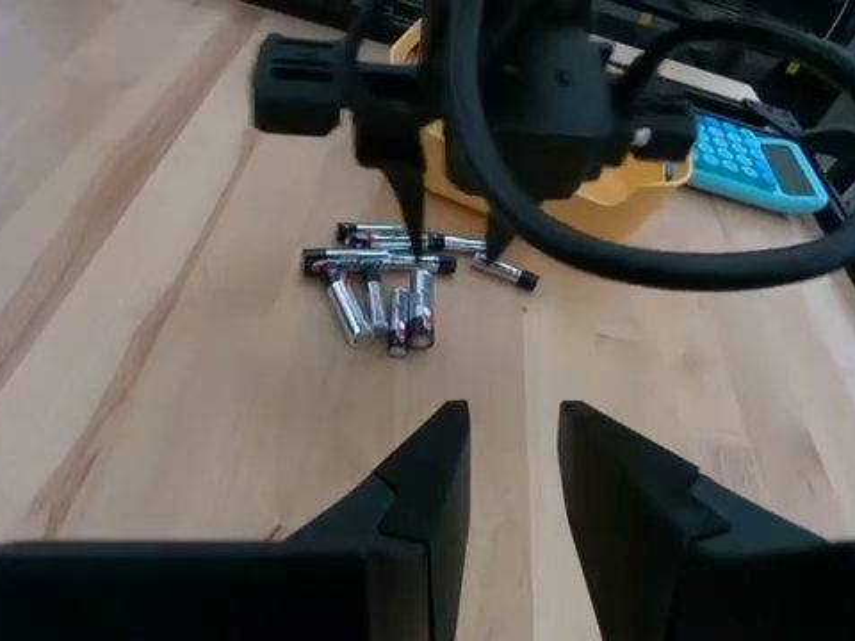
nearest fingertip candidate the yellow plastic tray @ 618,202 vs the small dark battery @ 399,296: the small dark battery
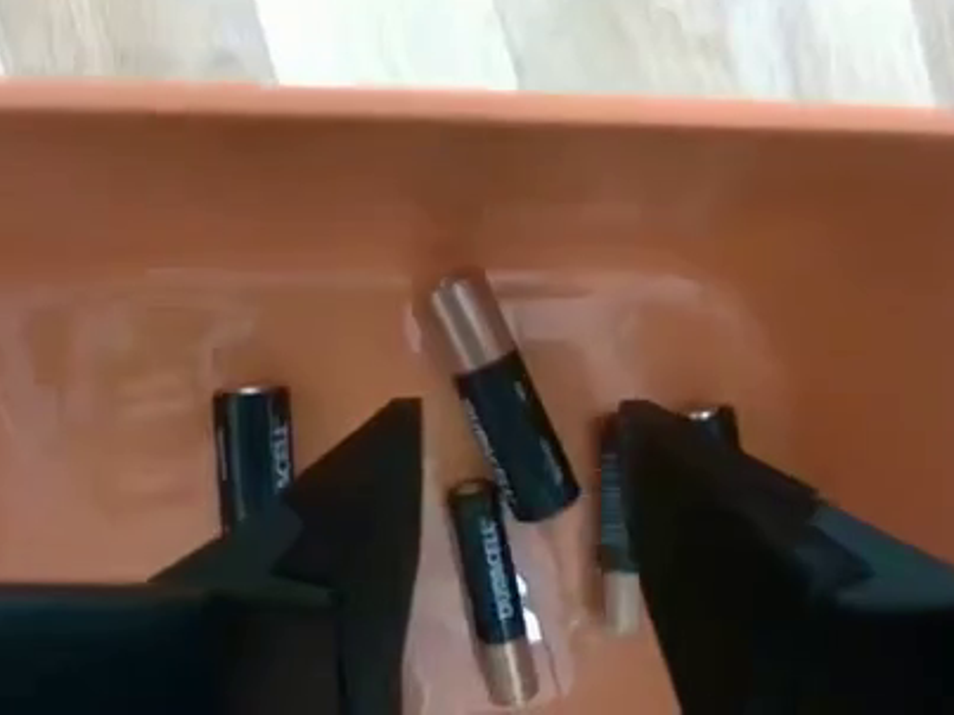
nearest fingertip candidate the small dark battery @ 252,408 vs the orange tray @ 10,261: the small dark battery
